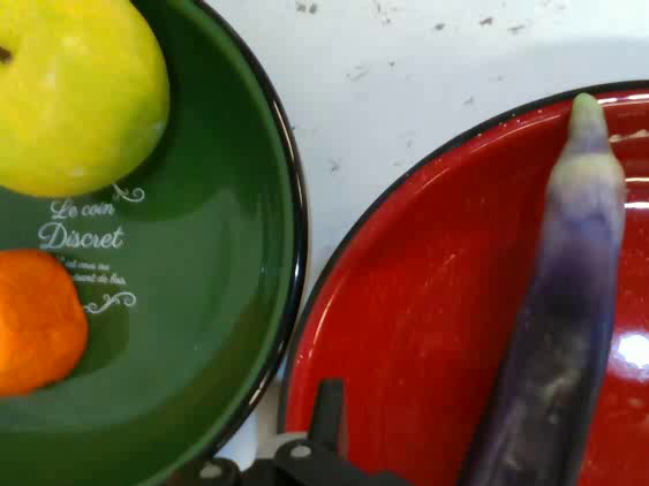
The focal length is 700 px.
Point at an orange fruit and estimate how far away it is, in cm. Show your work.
Position in the image: (35, 323)
Edge pixels: (44, 252), (44, 386)
Apparent size = 386 − 252 = 134 px
True size ≈ 5.4 cm
Depth = focal length × true size ÷ apparent size = 700 × 5.4 ÷ 134 = 28.2 cm
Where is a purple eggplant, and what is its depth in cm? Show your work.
Position in the image: (565, 311)
Edge pixels: (524, 302), (613, 327)
Apparent size = √((613 − 524)² + (327 − 302)²) = 92 px
True size ≈ 2.9 cm
Depth = focal length × true size ÷ apparent size = 700 × 2.9 ÷ 92 = 22.1 cm
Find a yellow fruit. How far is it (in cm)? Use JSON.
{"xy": [70, 92], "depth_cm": 23.0}
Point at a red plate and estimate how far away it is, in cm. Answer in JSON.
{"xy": [414, 323], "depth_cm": 27.3}
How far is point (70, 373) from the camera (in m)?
0.297
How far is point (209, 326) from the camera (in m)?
0.286
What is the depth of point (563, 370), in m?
0.224
